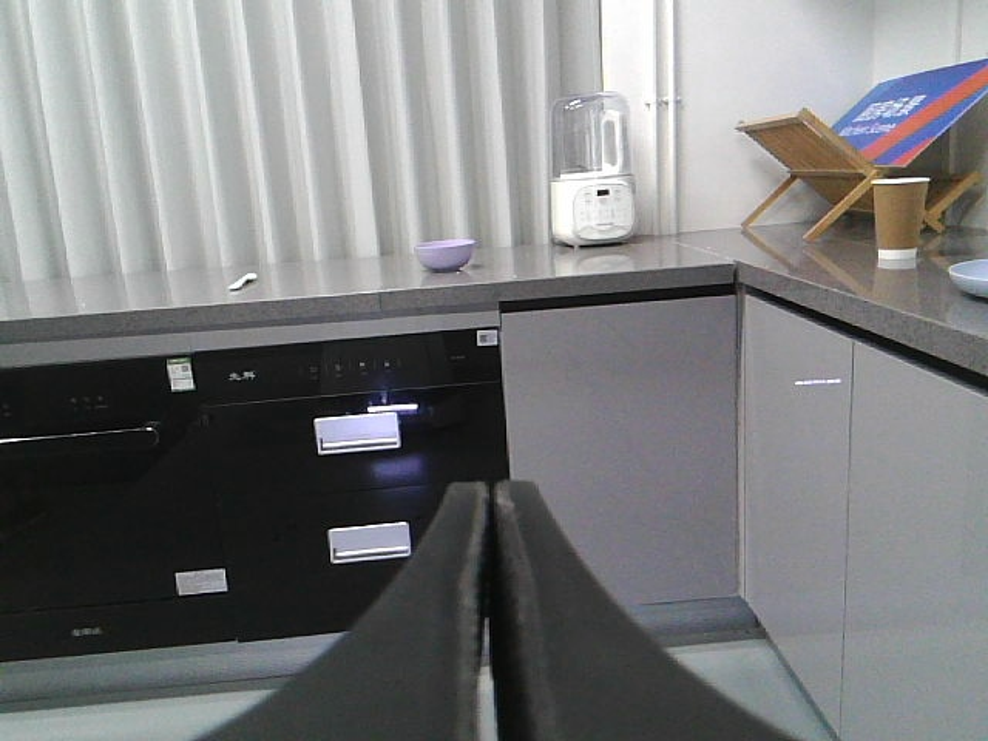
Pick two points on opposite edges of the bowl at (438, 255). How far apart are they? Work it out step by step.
True size ≈ 11.4 cm
Edges: (417, 257), (471, 253)
Apparent size = √((471 − 417)² + (257 − 253)²) = 54 px
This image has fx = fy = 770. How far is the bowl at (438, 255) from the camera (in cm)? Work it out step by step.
Distance = focal length × true size ÷ apparent size = 770 × 11.4 ÷ 54 = 162.6 cm
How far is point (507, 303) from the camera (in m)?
1.47
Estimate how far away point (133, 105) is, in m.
1.99
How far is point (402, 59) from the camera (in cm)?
194.3
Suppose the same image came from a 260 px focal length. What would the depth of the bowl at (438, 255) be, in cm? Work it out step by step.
Distance = focal length × true size ÷ apparent size = 260 × 11.4 ÷ 54 = 54.9 cm
